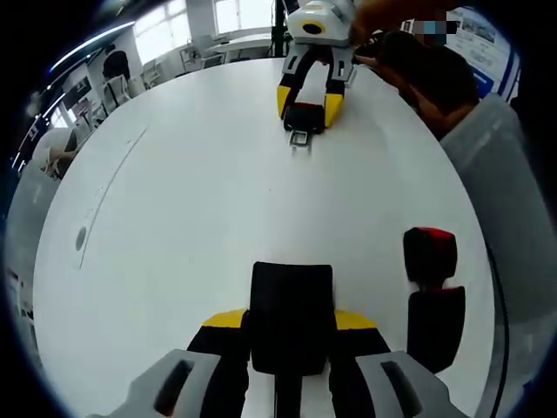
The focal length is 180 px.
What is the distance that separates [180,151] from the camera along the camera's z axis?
20.7 cm

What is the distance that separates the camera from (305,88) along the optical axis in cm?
28.7

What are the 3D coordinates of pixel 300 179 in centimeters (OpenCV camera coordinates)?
(1.3, -4.3, 17.6)

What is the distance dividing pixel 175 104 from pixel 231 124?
0.229 meters

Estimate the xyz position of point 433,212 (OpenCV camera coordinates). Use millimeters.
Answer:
(165, -13, 160)

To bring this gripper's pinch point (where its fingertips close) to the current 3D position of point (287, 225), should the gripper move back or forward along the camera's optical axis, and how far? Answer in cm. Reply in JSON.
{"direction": "forward", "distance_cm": 3.9}

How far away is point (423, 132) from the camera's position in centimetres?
23.5

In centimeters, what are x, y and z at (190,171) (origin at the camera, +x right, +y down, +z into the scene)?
(-11.3, -6.1, 18.7)

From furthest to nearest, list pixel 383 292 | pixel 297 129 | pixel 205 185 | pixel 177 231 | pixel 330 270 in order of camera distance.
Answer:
1. pixel 297 129
2. pixel 205 185
3. pixel 177 231
4. pixel 383 292
5. pixel 330 270

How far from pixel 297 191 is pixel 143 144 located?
29.0cm

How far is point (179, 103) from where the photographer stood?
0.294 m

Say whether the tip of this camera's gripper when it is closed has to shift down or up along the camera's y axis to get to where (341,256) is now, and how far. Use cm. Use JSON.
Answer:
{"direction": "up", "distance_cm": 3.2}

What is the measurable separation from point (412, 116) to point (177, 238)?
1.438 ft

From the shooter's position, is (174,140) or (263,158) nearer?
(263,158)

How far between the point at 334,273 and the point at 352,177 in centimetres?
10.1

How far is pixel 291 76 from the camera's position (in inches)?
7.61

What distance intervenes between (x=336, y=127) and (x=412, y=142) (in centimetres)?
12.8

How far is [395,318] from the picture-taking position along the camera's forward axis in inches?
4.56

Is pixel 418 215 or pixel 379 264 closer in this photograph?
pixel 379 264

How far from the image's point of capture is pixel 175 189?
17.6 centimetres

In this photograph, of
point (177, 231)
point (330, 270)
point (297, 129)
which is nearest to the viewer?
point (330, 270)

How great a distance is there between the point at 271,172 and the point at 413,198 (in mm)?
158

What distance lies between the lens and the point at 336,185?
173mm

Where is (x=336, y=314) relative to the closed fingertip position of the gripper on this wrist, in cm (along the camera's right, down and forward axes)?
(2.4, -0.6, -2.2)

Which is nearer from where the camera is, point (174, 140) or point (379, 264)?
point (379, 264)

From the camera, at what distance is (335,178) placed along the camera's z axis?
17.8 centimetres

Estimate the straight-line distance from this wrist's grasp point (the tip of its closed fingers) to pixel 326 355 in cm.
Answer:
4.1
